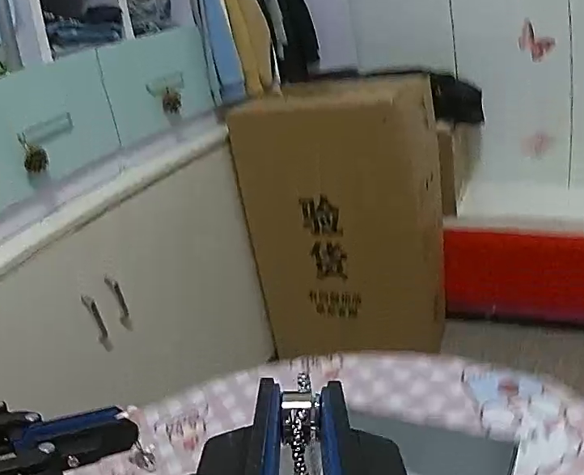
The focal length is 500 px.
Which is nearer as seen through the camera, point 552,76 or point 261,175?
point 261,175

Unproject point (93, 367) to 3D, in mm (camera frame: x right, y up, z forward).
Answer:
(-388, -249, 896)

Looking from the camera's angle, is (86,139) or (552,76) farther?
(552,76)

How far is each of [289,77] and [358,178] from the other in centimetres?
58.3

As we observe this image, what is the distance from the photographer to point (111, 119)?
40.72 inches

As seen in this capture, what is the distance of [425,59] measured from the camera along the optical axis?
62.40 inches

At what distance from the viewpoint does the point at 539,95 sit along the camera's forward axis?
1.459 metres

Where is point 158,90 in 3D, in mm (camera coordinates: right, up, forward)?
(-322, 360, 1152)

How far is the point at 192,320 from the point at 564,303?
1.091 meters

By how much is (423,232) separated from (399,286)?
0.146 meters

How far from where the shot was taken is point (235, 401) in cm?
44.8

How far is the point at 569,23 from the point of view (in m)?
1.305

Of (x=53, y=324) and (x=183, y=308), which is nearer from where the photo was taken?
(x=53, y=324)

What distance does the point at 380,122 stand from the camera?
40.09 inches

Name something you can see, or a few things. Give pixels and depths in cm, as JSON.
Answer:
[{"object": "tall cardboard box", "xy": [340, 214], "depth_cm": 117.5}]

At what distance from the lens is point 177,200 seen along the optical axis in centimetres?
110.0

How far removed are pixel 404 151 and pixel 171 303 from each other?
2.003 feet

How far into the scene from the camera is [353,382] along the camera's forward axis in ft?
1.446
